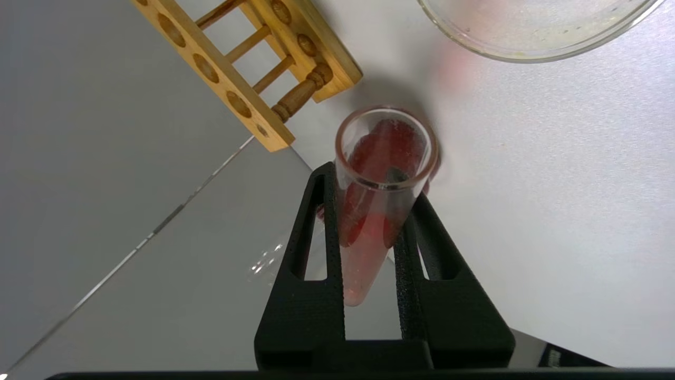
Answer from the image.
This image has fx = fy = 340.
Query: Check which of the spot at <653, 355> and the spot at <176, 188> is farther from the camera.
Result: The spot at <176, 188>
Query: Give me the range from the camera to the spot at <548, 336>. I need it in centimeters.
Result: Roughly 40.7 cm
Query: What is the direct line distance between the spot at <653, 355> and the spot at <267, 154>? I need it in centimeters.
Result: Roughly 44.8 cm
